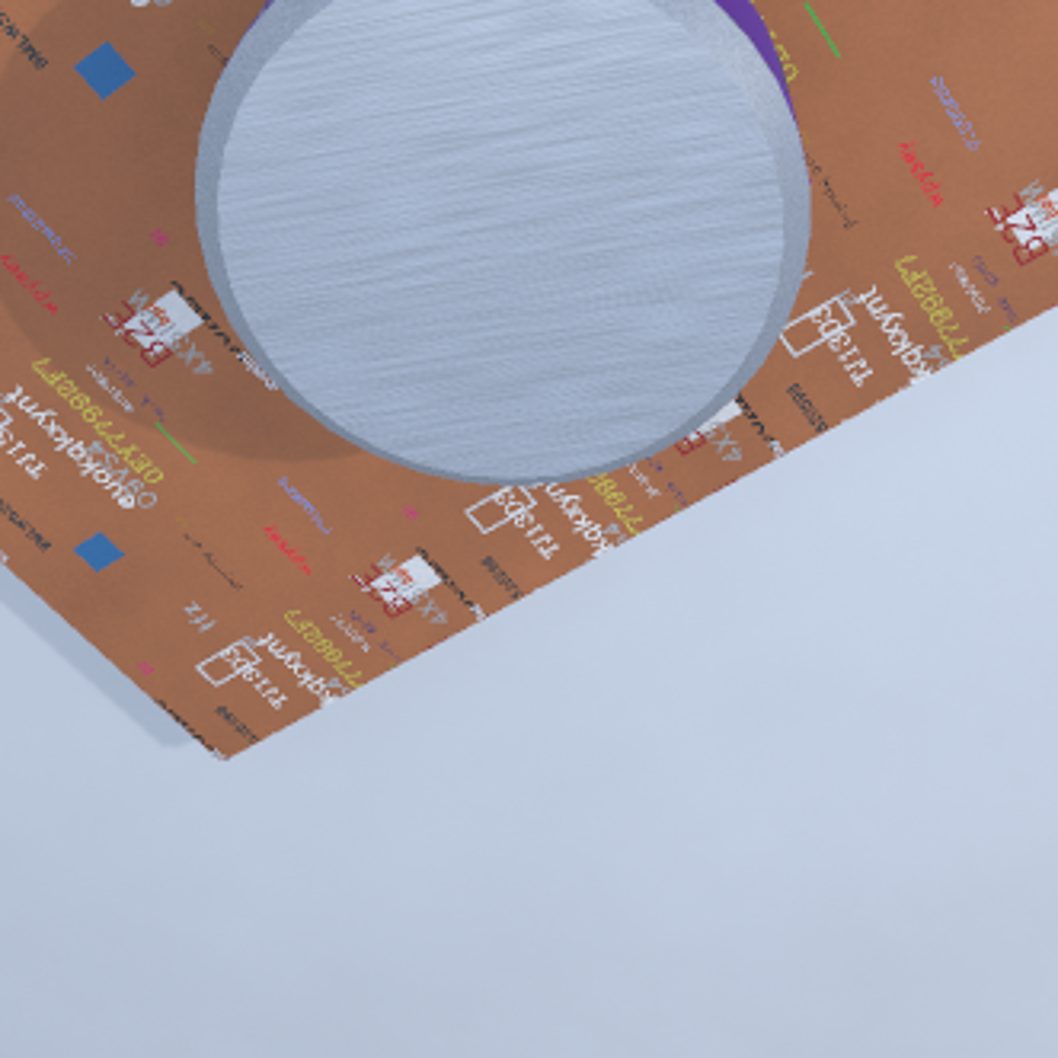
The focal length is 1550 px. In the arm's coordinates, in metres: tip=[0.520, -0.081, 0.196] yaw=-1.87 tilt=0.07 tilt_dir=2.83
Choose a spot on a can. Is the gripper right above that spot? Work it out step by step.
Can: pixel (506, 180)
Spot straight below the gripper: (635, 189)
Gap right in the picture ≈ -0.017 m
Gap up in the picture ≈ 0.002 m
Picture right, in the arm's axes = (cos(yaw), sin(yaw)) = (cos(-1.87), sin(-1.87)) = (-0.295, -0.956)
Picture up, in the arm's axes = (-sin(yaw), cos(yaw)) = (0.956, -0.295)
Move = gap right × picture right + gap up × picture up = -0.017 × (-0.295, -0.956) + 0.002 × (0.956, -0.295) = (0.007, 0.016) m
New position = tip + move = (0.520, -0.081) + (0.007, 0.016) = (0.527, -0.065) m
Distance to move = √(0.007² + 0.016²) = 0.017 m
Lined up (within 0.02 m)? 0.017 < 0.02, so yes
